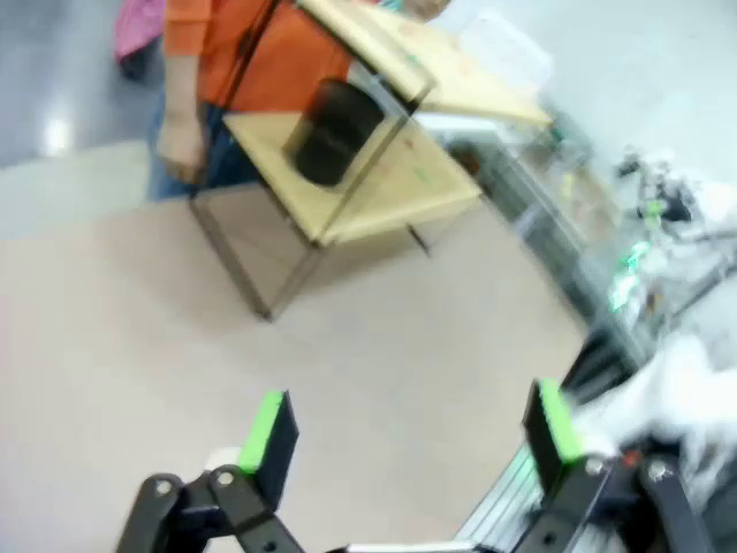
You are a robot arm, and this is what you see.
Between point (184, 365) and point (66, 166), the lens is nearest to point (184, 365).
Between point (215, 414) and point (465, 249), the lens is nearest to point (215, 414).
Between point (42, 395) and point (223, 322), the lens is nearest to point (42, 395).
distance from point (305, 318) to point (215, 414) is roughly 21.0 cm
